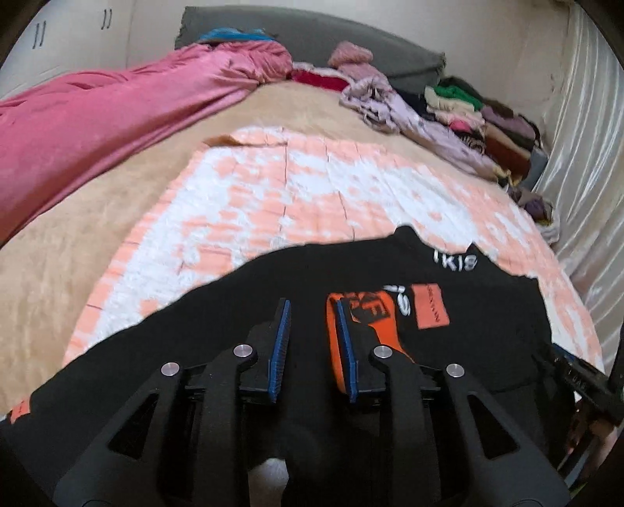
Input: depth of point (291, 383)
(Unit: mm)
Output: Its depth is about 130 millimeters.
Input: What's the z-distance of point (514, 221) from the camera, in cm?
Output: It's about 49.9 centimeters away.
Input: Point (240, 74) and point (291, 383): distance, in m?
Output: Straight line: 0.902 meters.
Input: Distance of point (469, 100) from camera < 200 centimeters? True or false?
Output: True.
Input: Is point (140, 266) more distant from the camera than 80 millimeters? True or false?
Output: True.
